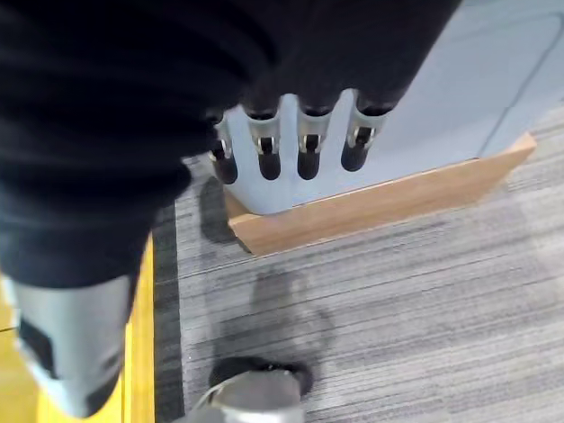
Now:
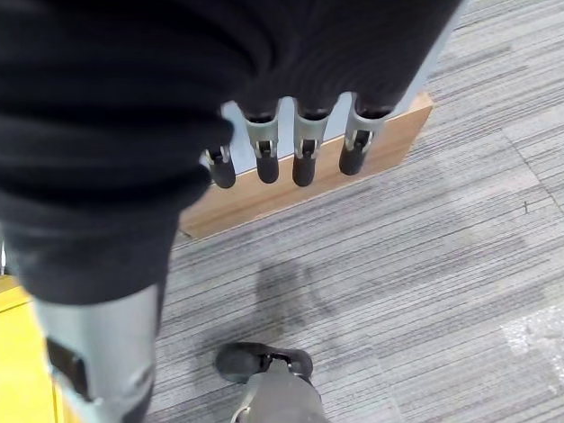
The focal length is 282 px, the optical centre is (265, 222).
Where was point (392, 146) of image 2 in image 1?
[480, 182]
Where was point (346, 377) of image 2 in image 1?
out of view
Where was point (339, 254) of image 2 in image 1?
[407, 290]
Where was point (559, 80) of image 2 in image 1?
out of view
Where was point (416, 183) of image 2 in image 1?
[496, 223]
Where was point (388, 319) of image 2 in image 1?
[461, 370]
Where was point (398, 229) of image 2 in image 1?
[475, 272]
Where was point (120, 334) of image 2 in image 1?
on the gripper
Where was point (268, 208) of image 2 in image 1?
[332, 232]
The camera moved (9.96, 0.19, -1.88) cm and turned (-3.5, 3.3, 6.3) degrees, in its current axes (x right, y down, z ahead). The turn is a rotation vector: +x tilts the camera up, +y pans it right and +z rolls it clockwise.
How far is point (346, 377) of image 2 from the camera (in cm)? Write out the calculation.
Same point in image 1: out of view, so can't triangulate
Depth by eye ≈ 51.0 cm
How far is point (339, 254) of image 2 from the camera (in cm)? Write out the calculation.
Same point in image 1: (407, 290)
Lens distortion: small
Corrected for the turn = (407, 290) rotated by (3.5, -3.3, -6.3) degrees = (391, 256)
Shift in x = 391 − 339 = 52 px
Pixels from centre = 391 − 265 = 126 px
Depth = (focal length × move right − pixels from centre × move ahead) / shift = (282 × 9.96 − 126 × (-1.88)) / 52 = (2808.72 − (-236.88)) / 52 = 3045.6 / 52 = 58.6 cm
